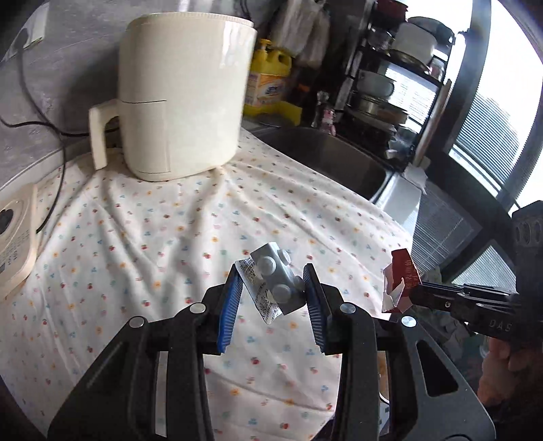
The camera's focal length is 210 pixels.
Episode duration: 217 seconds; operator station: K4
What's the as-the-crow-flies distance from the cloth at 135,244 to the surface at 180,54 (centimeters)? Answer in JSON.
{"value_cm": 23.3}
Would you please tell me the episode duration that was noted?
217 seconds
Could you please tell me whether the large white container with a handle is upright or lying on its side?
It is standing upright.
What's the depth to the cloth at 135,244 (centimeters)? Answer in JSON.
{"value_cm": 21.0}
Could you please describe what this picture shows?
A black gripper holds a small silvery item over a counter covered with a floral cloth, with a large white jug-like container, a yellow bottle, a sink and a rack of metal pots behind it, and another gripper holding a reddish and white item at the right.
